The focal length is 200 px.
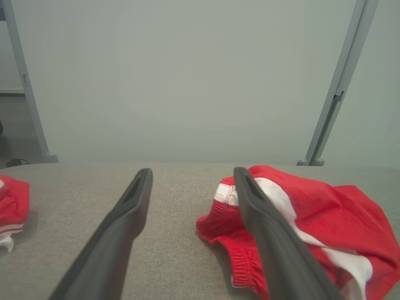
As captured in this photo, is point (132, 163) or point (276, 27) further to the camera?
point (276, 27)

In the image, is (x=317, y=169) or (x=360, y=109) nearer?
(x=317, y=169)

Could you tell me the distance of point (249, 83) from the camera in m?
0.654

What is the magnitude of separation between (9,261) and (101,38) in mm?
563

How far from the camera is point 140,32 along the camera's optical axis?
568mm

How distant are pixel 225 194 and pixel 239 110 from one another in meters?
0.518

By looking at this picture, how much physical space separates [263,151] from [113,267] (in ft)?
2.471

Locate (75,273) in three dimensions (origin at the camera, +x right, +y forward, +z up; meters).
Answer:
(-0.034, 0.053, -0.034)

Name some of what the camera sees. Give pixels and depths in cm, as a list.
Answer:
- garment (330, 221): 23.2 cm

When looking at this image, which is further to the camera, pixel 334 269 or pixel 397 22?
pixel 397 22

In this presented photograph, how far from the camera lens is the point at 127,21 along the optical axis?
0.552 m

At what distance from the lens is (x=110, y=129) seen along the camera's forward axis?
2.228 feet

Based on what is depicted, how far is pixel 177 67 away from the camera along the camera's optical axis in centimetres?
61.5

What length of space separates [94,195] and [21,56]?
1.766 ft

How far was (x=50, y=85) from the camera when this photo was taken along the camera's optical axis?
603 millimetres

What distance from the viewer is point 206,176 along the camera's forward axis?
0.392m

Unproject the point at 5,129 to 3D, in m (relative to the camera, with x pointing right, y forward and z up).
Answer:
(-1.521, 1.533, 0.161)

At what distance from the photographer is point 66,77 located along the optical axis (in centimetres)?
59.8
